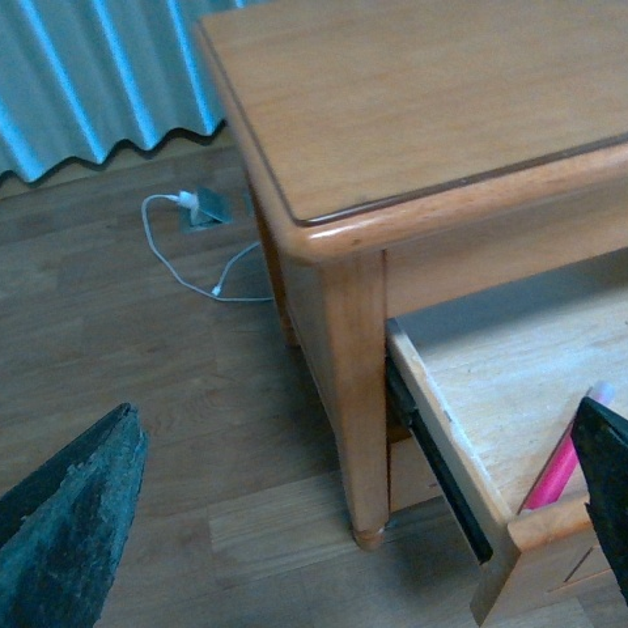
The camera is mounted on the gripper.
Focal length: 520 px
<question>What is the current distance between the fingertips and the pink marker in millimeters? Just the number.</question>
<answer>325</answer>
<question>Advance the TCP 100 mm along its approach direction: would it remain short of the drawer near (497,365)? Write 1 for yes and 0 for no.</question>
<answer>1</answer>
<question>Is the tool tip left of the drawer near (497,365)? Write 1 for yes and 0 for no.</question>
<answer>1</answer>
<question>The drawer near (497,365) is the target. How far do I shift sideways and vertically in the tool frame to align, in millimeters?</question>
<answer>right: 156; down: 184</answer>
